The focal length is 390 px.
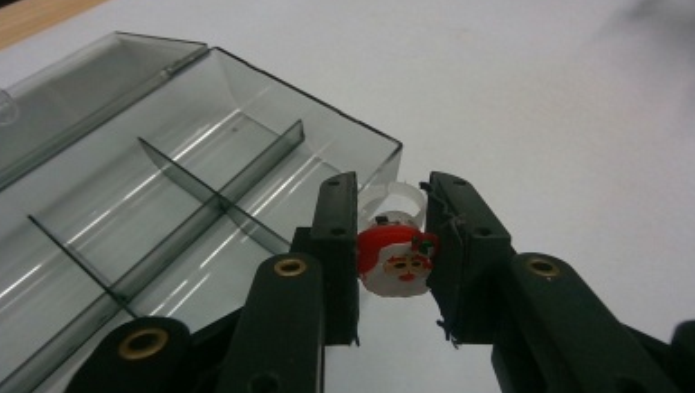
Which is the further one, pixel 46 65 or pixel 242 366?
pixel 46 65

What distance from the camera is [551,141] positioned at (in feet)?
0.776

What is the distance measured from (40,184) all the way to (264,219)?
10.0 centimetres

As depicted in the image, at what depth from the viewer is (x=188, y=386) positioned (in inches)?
2.27

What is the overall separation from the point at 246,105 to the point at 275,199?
0.215 feet

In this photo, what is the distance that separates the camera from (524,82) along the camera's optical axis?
0.267 m

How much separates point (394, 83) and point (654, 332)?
0.647ft

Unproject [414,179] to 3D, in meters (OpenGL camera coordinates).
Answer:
(0.038, 0.010, -0.220)

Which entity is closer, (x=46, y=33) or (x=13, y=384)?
(x=13, y=384)

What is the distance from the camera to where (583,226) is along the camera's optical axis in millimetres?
204

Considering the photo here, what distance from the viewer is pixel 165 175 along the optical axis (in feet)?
0.718

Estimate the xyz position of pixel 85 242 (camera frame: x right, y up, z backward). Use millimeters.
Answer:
(-130, -23, -196)

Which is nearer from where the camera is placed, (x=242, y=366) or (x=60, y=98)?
(x=242, y=366)

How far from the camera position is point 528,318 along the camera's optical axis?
0.060 meters

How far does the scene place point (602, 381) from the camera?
46mm

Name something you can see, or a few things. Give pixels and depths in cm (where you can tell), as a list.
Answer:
- smoky clear plastic organiser box (181, 201)
- white table cover (558, 112): 25.1 cm

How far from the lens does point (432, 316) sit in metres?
0.177

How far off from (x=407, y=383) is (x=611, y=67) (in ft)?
0.868
